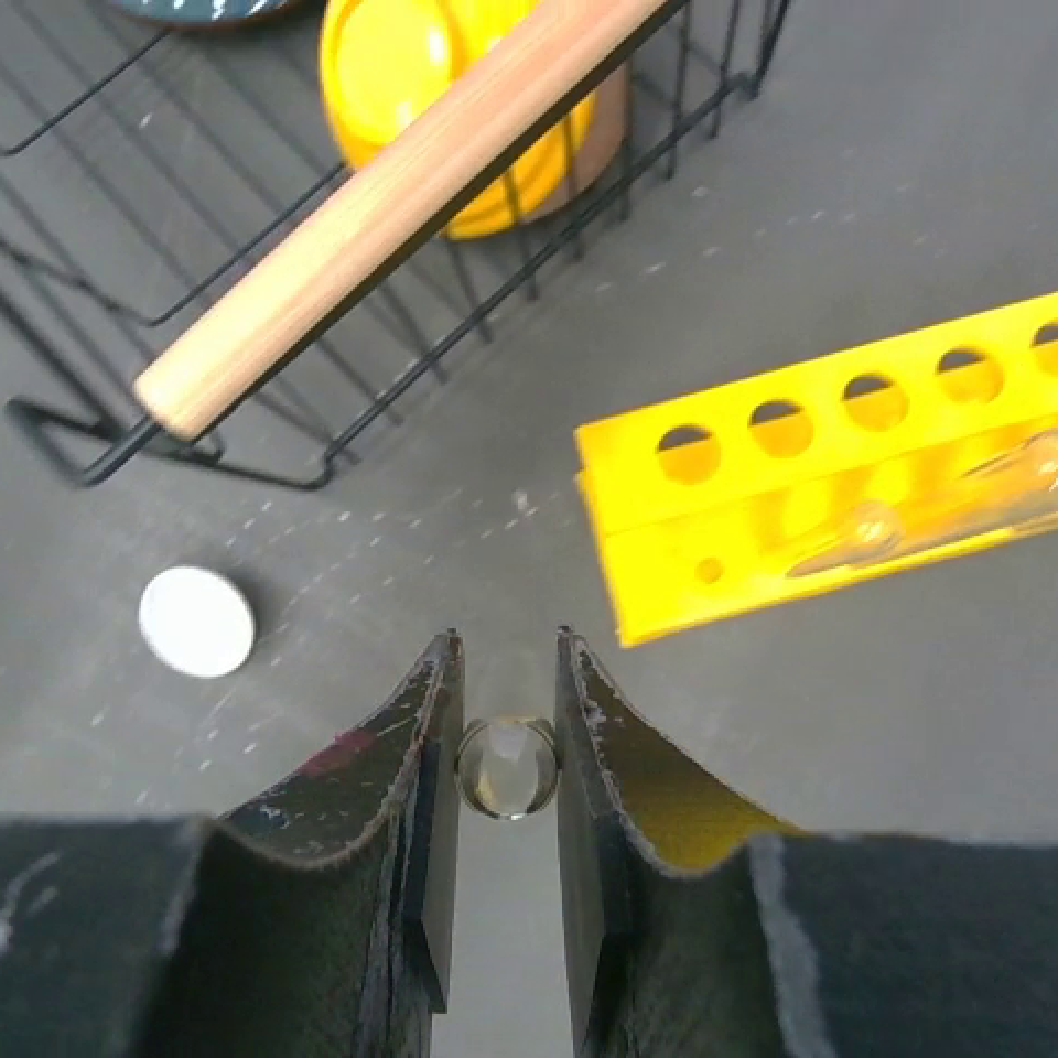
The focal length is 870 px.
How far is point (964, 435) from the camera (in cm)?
28.5
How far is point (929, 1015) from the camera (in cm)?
3.0
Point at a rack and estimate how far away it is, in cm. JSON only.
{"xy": [102, 164], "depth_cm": 42.5}
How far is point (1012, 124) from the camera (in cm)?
38.3
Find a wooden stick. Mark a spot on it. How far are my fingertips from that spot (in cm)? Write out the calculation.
Where the fingertips would meet: at (513, 653), depth ≈ 14.9 cm
Wooden stick: at (547, 56), depth ≈ 19.8 cm
Forward = object depth − fingertip depth = 19.8 − 14.9 = 4.9 cm
Right of the fingertips ≈ 0.7 cm
Down from the fingertips ≈ -13.1 cm
Straight-line distance = √(forward² + right² + down²) = √(4.9² + 0.7² + (-13.1)²) = 14.0 cm
